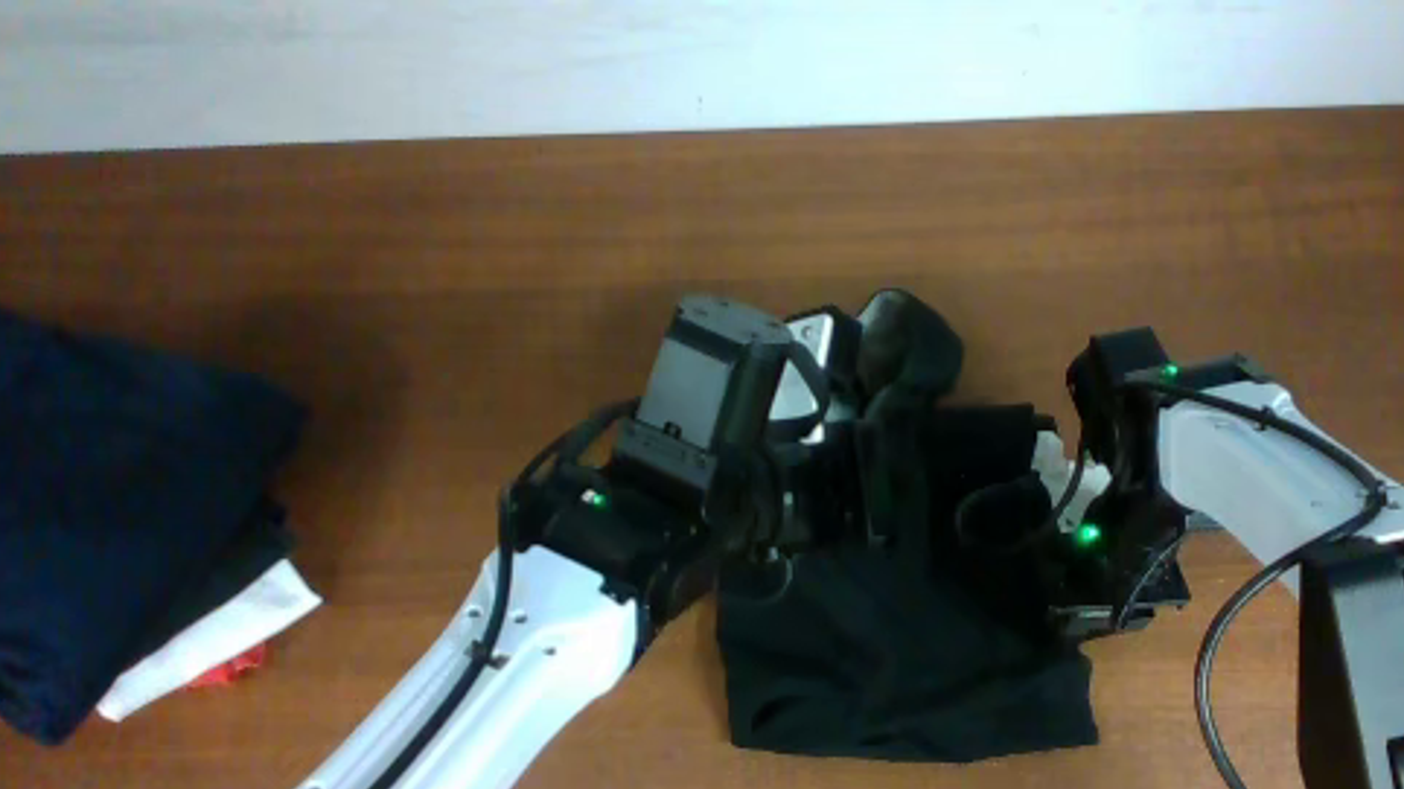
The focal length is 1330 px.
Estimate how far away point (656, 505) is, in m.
0.57
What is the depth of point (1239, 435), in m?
0.64
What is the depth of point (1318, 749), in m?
0.55
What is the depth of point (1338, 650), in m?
0.51
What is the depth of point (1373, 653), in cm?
50.9
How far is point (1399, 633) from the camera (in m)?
0.51
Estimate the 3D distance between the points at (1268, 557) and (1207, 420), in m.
0.08
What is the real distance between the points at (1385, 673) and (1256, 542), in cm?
12.6
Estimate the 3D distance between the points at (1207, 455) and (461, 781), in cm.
39.0
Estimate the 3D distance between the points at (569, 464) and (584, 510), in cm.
3.0
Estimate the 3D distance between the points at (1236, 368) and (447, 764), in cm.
46.3
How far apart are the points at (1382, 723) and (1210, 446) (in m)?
0.19
